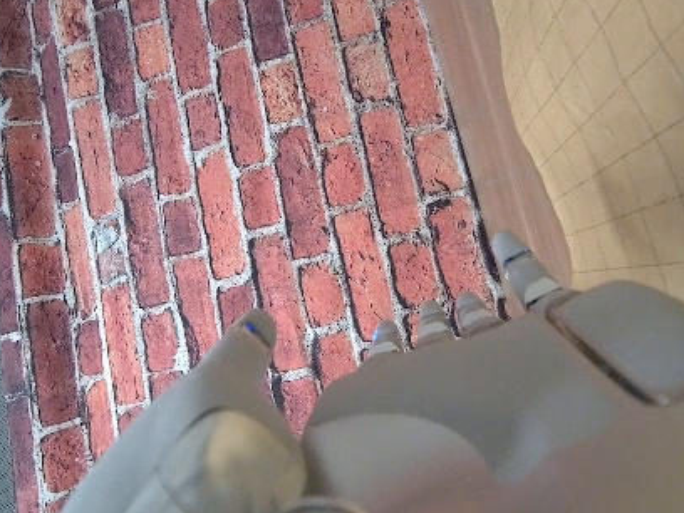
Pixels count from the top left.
From the viewpoint of this photo, the surface at column 649, row 84 is 6 inches away.
From the lens, the surface at column 309, row 49 is about 23 inches away.
From the viewpoint of this photo, the surface at column 622, row 61 is 6 inches away.
Seen from the camera, the surface at column 161, row 381 lies at a depth of 24 inches.
